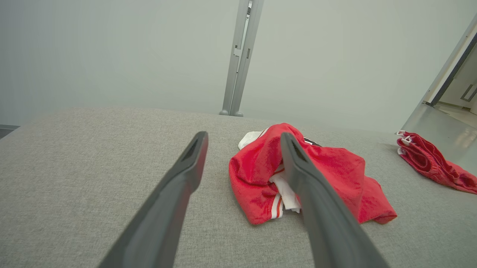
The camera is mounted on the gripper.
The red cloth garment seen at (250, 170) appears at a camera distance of 9.4 inches.
